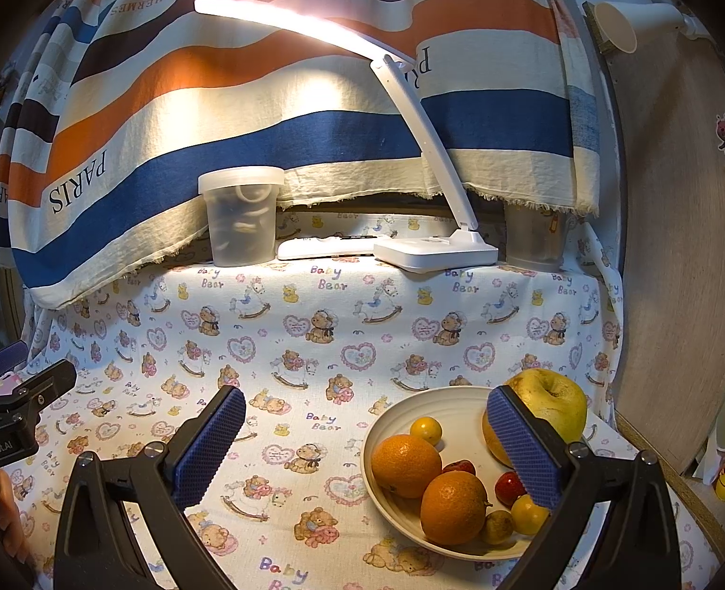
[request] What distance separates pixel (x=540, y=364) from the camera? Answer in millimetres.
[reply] roughly 273 millimetres
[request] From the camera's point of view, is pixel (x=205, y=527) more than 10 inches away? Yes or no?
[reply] no
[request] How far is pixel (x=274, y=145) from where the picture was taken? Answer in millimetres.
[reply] roughly 323 millimetres
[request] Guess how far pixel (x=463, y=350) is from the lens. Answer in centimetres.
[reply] roughly 29.7 centimetres
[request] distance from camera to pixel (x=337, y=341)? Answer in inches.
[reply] roughly 11.7 inches
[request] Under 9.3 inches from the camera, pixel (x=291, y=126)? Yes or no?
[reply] no
